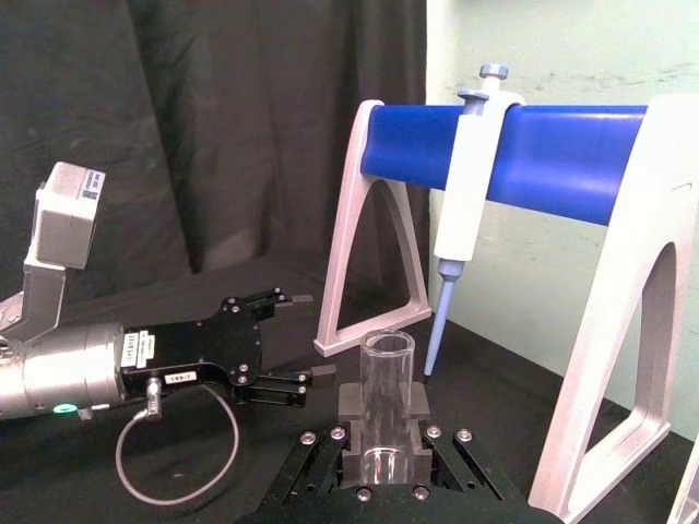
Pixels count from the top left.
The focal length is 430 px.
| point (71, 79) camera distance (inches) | 22 |
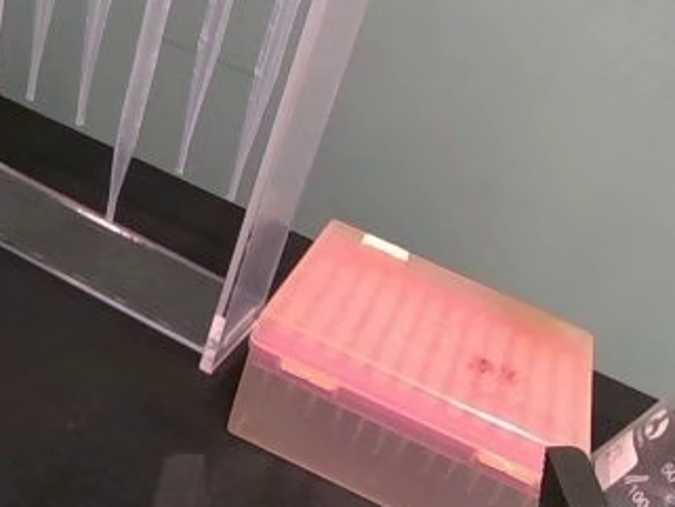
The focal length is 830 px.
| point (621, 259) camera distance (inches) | 29 |
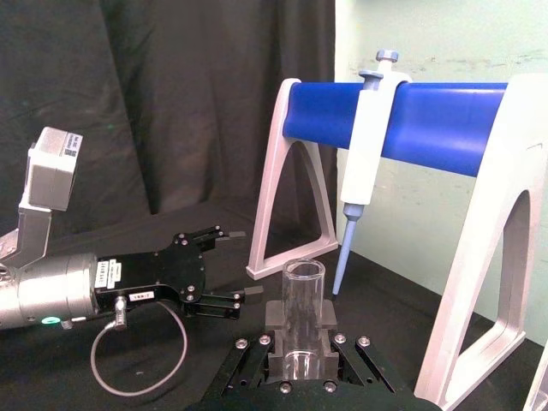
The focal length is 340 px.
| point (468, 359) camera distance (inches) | 14 |
